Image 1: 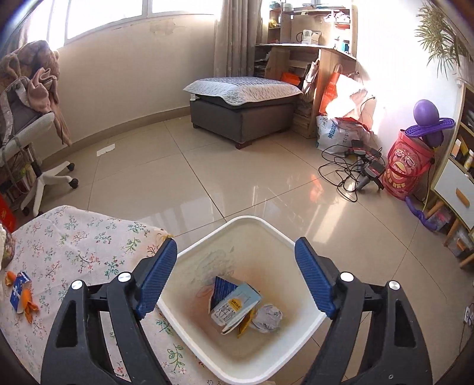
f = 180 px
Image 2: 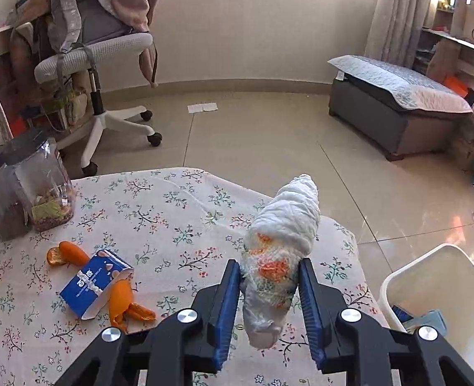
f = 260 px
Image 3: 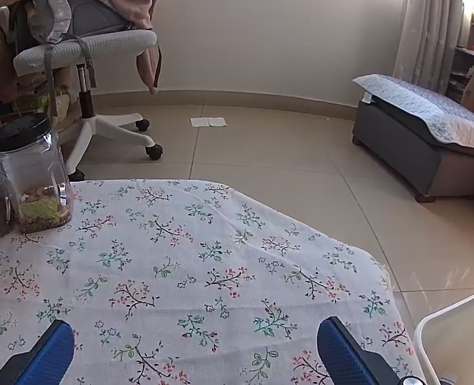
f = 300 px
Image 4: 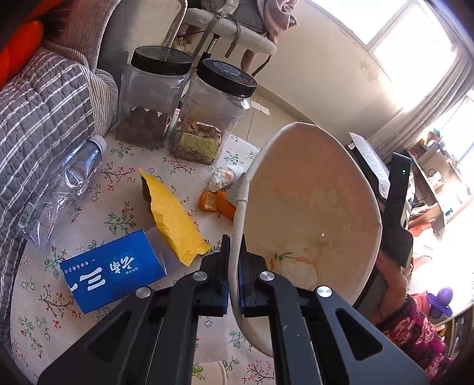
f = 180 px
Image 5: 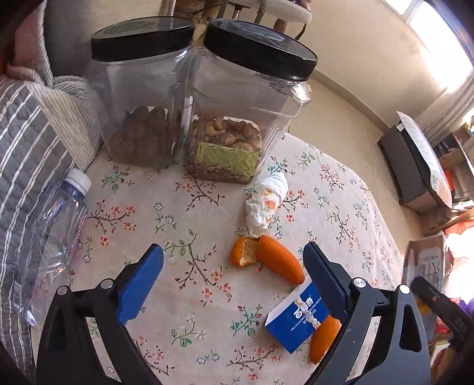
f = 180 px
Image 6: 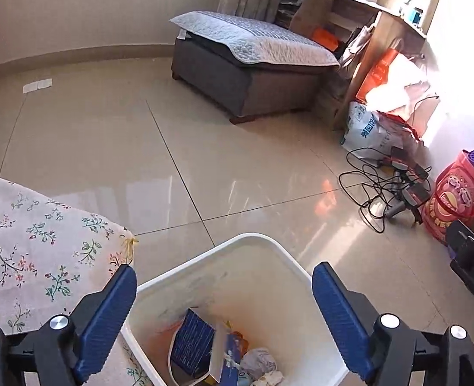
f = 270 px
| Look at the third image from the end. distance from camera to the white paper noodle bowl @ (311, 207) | 0.18 metres |
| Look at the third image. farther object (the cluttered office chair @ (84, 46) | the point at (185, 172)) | the point at (185, 172) |
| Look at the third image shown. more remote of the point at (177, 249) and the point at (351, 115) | the point at (351, 115) |
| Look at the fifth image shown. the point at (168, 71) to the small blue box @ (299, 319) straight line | 0.26 metres |
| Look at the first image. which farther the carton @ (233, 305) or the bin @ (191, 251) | the carton |
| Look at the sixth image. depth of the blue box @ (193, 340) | 0.37 metres |
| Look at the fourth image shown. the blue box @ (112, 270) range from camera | 0.14 metres |
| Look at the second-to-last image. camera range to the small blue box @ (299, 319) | 0.15 metres |
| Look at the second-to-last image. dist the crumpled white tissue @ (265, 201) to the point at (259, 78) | 0.12 metres |
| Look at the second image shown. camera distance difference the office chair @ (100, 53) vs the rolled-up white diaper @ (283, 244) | 0.58 metres |
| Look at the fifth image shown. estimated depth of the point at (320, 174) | 0.27 metres |
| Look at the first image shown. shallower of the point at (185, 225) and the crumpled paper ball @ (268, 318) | the crumpled paper ball @ (268, 318) |
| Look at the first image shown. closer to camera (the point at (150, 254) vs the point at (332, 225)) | the point at (150, 254) |
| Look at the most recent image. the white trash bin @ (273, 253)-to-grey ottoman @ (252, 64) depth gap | 0.51 metres |
